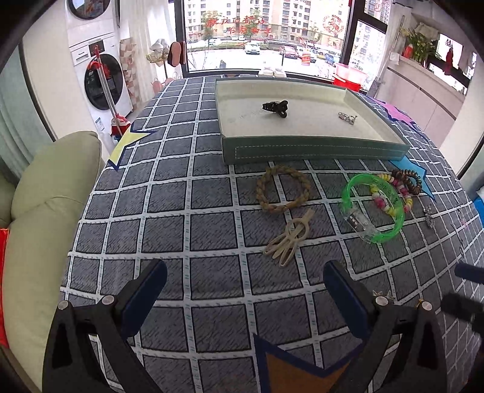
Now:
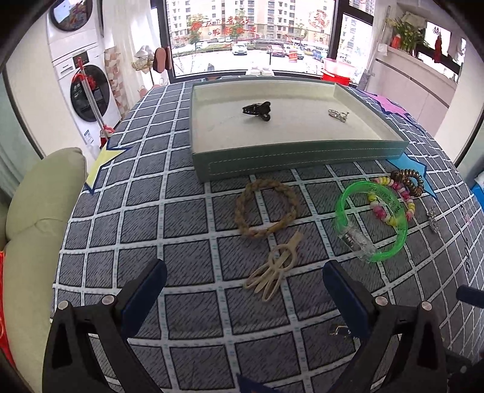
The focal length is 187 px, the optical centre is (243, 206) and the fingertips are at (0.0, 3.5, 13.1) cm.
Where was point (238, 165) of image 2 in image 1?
[260, 151]
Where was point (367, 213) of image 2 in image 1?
[369, 202]
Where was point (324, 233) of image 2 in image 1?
[332, 214]
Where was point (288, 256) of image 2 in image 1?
[301, 229]
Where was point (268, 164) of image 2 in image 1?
[285, 153]
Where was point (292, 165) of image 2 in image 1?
[306, 157]
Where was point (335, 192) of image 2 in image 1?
[342, 182]
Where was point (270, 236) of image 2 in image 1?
[286, 212]
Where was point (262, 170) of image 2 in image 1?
[279, 158]
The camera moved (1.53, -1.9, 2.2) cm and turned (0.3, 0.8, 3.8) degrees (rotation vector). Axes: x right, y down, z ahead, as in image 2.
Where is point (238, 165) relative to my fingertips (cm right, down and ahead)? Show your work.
Same point in image 1: (260, 151)
Lens distortion: small
With the camera's turn undone = (260, 151) rotated by (-0.3, -0.8, -3.8) degrees = (254, 151)
Shift in x = 254 - 238 = 16 px
Pixels from centre = 254 - 243 = 11 px
Depth = (focal length · move right - pixels from centre · move ahead) / shift = (187 · 1.53 - 11 · 2.2) / 16 = (286.11 - 24.2) / 16 = 261.91 / 16 = 16.4 cm
Right of the camera = (x - centre x) · depth / focal length = (238 - 243) · 16.4 / 187 = -0.4 cm
Down from the camera = (y - centre y) · depth / focal length = (165 - 206) · 16.4 / 187 = -3.6 cm
From the fingertips = (right, down, depth) - fingertips = (-0.4, -3.6, 16.4) - (0.0, 3.5, 13.1) = (-0.4, -7.1, 3.3) cm
Between the fingers? no
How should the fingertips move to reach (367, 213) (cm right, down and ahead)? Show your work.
Same point in image 1: (369, 202)
Lens distortion: too large to triangulate
Depth ≈ 15.1 cm
Right of the camera ≈ 11.8 cm
Down from the camera ≈ 0.6 cm
From the fingertips = (right, down, depth) - fingertips = (11.8, 0.6, 15.1) - (0.0, 3.5, 13.1) = (11.8, -2.9, 2.0) cm
Between the fingers? no
